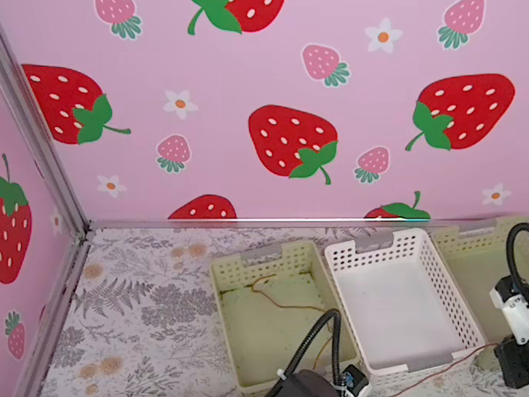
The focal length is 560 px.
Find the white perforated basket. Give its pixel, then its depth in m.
(398, 311), 1.066 m
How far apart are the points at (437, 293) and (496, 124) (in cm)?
34.8
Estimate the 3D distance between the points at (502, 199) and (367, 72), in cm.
43.1
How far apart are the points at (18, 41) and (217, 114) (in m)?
0.350
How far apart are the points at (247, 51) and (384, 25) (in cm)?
23.5
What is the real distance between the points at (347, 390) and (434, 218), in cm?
65.5
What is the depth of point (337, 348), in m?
0.737
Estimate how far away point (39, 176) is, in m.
1.124
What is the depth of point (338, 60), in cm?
99.2
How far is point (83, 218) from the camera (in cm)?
124.5
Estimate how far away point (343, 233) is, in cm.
122.4
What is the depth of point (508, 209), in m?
1.249
